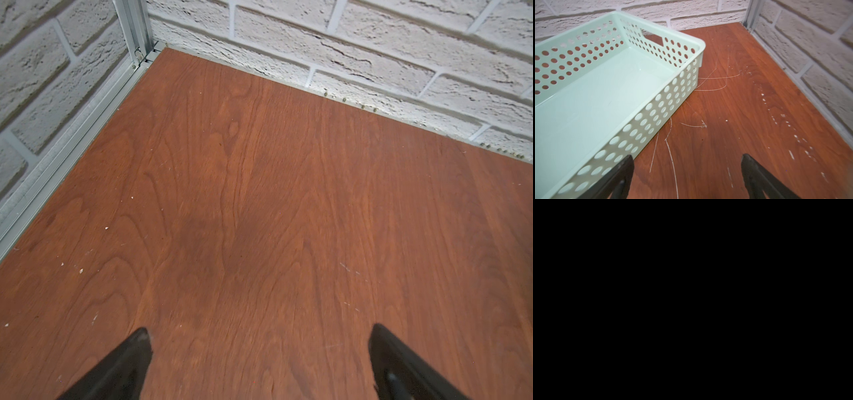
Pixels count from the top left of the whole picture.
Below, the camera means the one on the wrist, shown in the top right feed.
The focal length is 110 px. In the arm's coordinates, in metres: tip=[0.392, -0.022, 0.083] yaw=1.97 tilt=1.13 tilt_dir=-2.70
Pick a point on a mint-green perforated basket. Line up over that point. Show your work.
Mint-green perforated basket: at (681, 83)
Where the gripper would land: (694, 173)
Gap right in the image ≈ -0.015 m
Gap up in the image ≈ 0.095 m
Image right, in the arm's axes = (cos(yaw), sin(yaw)) = (cos(1.97), sin(1.97)) = (-0.389, 0.921)
Image up, in the arm's axes = (-sin(yaw), cos(yaw)) = (-0.921, -0.389)
Move = gap right * image right + gap up * image up = -0.015 * (-0.389, 0.921) + 0.095 * (-0.921, -0.389) = (-0.082, -0.051) m
Target = tip + move = (0.392, -0.022) + (-0.082, -0.051) = (0.310, -0.073) m
Length of the move = sqrt((-0.082)^2 + (-0.051)^2) = 0.097 m
Already lined up (within 0.02 m)? 0.097 >= 0.02, so no
